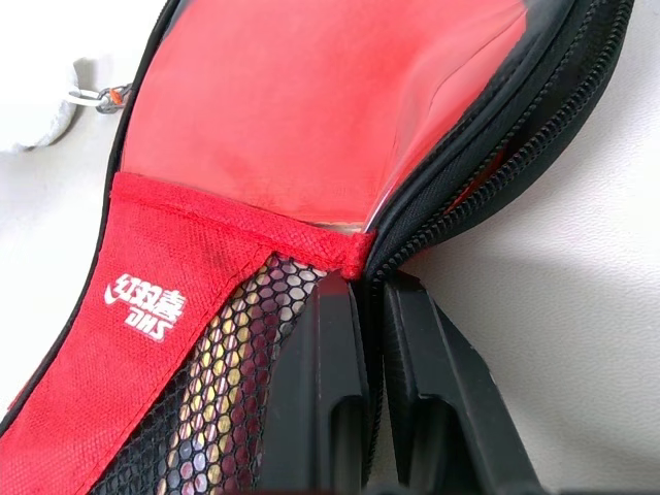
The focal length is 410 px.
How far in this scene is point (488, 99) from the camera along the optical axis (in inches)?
3.09

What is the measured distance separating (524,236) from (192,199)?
95 millimetres

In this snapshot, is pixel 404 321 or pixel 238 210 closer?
pixel 404 321

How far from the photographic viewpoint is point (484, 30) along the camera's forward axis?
0.096 m

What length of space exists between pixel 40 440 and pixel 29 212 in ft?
0.487

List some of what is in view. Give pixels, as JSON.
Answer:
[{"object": "black mesh pocket", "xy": [222, 402]}]

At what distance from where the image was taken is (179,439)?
99 millimetres

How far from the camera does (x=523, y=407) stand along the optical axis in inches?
3.69

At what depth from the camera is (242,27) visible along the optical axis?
148 mm

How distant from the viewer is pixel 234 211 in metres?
0.117

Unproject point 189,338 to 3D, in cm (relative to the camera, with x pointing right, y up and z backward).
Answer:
(-3.7, -2.4, -10.9)

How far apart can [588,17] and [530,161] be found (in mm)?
31

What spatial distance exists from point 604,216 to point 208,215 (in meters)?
0.104

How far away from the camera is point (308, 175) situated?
0.380ft

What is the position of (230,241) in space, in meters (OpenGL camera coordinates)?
(-0.027, 0.002, -0.114)

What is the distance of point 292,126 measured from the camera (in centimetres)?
12.4

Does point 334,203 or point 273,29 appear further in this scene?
point 273,29

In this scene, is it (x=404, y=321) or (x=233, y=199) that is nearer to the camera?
(x=404, y=321)
